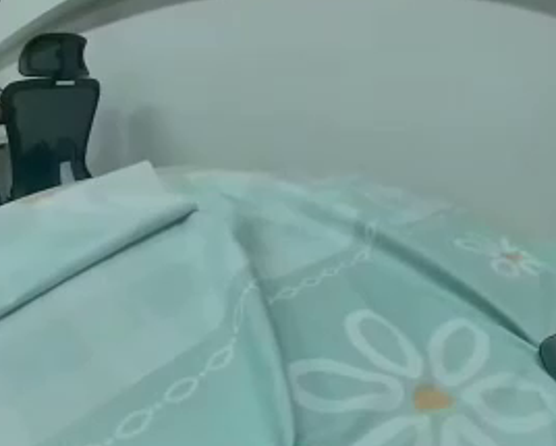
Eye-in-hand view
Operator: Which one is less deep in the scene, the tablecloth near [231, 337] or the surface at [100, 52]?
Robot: The tablecloth near [231, 337]
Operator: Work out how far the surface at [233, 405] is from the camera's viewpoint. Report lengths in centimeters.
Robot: Approximately 12.4cm
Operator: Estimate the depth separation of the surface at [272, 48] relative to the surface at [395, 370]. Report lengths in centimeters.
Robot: Approximately 99.6cm
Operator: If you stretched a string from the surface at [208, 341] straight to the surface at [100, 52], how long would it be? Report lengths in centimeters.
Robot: Approximately 200.4cm
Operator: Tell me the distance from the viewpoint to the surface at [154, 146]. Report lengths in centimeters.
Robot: Approximately 154.0cm
